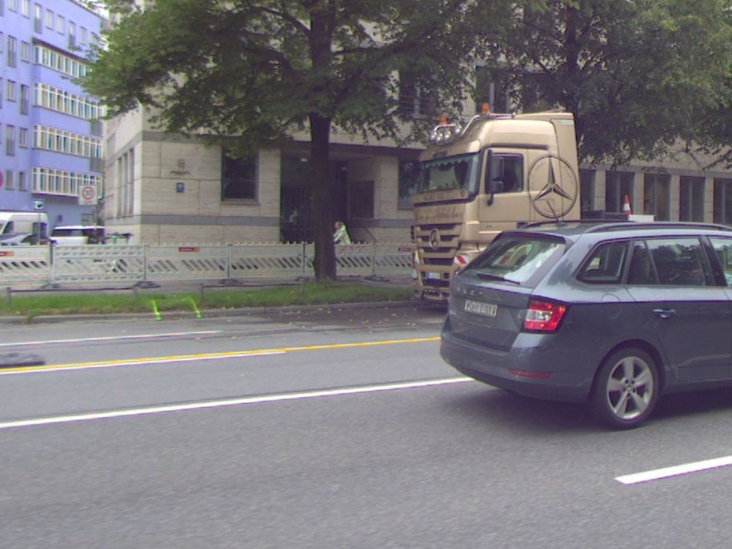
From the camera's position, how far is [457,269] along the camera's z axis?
5.12 meters

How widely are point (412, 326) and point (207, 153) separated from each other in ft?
68.0

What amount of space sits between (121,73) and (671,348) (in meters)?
14.1

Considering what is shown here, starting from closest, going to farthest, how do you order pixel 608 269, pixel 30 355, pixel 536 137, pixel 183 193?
pixel 608 269 → pixel 30 355 → pixel 536 137 → pixel 183 193

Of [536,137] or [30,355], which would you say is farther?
[536,137]

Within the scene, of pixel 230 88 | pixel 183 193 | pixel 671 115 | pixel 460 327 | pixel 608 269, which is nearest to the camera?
pixel 460 327

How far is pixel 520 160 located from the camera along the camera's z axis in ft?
47.9

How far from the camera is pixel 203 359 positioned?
29.8 feet

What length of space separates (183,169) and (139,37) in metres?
8.47

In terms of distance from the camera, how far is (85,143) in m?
66.4

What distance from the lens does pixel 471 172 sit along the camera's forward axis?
659 inches

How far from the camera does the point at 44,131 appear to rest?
60722 mm

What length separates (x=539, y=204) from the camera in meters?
14.8

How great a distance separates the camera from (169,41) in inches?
664

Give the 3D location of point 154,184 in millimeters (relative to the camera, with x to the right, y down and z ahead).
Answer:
(-5973, -2549, 24407)

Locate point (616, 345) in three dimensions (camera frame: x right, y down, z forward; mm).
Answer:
(1757, 492, 5432)

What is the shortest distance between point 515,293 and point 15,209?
5033cm

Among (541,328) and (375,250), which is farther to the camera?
(375,250)

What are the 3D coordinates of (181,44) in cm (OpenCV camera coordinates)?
(-360, -442, 1657)

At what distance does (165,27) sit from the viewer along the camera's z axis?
16.7m

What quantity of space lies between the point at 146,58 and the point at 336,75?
3.76 metres

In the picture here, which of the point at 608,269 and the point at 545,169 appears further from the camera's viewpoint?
the point at 545,169

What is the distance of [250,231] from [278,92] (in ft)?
27.3
